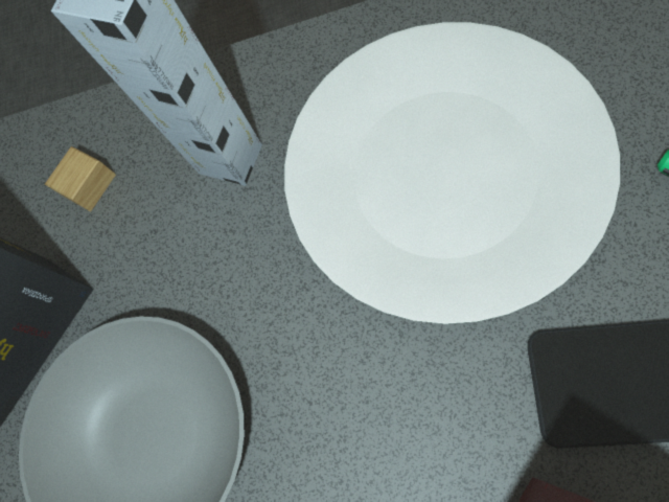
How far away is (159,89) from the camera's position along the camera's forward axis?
0.362 metres

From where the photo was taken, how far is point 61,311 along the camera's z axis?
1.520 feet

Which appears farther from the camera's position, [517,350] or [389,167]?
[389,167]

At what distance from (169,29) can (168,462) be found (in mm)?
294

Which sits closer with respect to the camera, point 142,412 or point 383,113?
point 142,412

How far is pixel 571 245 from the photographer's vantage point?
0.413m

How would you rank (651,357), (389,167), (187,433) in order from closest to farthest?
(651,357) → (187,433) → (389,167)

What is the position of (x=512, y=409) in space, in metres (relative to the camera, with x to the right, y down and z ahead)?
(0.121, 0.108, 0.405)

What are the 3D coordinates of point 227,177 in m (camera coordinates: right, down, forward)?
(-0.087, -0.060, 0.485)

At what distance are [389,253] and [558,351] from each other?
136 millimetres

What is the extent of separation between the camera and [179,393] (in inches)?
17.47

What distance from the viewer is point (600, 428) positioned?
38.4 cm

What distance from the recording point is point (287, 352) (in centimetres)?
44.3

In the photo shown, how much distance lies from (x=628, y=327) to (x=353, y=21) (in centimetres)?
33.4

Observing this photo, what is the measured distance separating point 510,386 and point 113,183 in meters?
0.362

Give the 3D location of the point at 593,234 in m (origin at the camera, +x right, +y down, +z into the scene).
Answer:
(0.178, -0.011, 0.409)

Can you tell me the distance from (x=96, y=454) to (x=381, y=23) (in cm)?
41.6

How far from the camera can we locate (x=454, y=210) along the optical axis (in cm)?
45.0

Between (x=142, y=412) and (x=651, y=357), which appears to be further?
(x=142, y=412)

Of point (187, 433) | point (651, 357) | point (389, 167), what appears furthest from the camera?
point (389, 167)

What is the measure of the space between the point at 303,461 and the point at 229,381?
79 mm

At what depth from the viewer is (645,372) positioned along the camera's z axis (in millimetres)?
390

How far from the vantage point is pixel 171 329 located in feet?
1.398
